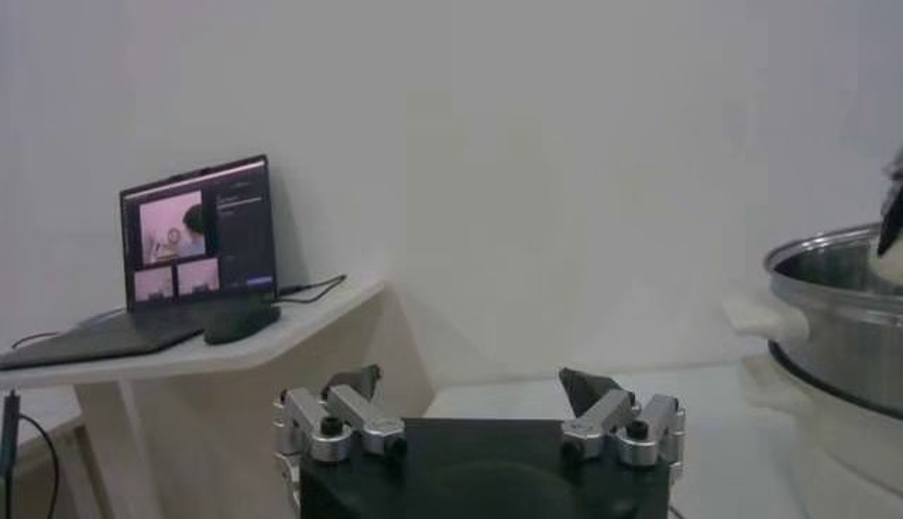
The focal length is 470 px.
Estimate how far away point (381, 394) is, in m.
0.843
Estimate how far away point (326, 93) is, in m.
0.807
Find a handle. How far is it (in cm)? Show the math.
Location: (759, 316)
Edges: (723, 306), (807, 325)
Apparent size = sqrt((807 - 723)^2 + (325 - 306)^2) = 86 px
Real size: about 6.1 cm
Depth = focal length * real size / apparent size = 470 * 6.1 / 86 = 33.3 cm
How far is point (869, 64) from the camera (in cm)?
59.0
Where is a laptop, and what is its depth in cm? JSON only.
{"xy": [199, 254], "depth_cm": 87.5}
